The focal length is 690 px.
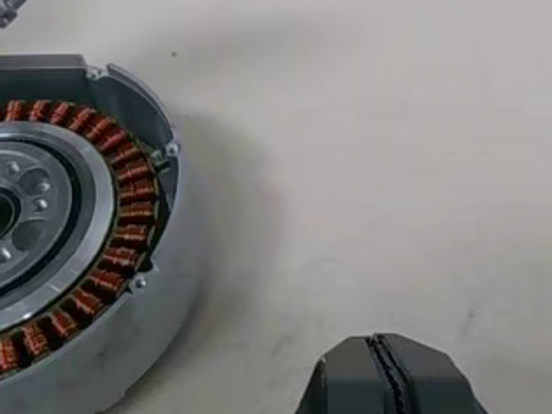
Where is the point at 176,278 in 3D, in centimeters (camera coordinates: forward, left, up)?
(14.2, 2.0, -1.5)

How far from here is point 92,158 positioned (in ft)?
0.523

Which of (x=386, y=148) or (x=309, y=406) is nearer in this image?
(x=309, y=406)

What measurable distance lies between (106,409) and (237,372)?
0.098 ft

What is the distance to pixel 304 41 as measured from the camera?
0.693 feet

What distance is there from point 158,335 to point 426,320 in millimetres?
58

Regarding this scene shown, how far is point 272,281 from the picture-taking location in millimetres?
161

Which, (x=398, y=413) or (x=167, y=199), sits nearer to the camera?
(x=398, y=413)

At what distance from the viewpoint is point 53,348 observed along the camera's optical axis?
133 millimetres

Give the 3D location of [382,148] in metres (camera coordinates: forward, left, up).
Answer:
(0.181, -0.028, 0.015)

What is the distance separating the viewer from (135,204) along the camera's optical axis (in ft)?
0.495

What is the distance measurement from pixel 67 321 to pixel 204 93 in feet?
0.295

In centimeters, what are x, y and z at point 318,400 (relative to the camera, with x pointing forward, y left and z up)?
(7.4, -0.5, -2.1)

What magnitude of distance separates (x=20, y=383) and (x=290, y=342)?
0.185 feet

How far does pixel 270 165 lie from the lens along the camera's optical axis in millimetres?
183

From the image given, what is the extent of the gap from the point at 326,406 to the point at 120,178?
0.098m

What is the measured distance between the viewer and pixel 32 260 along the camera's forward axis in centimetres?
14.4

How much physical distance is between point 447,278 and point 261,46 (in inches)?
3.75

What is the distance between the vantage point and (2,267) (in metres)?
0.144

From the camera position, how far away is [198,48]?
8.45 inches
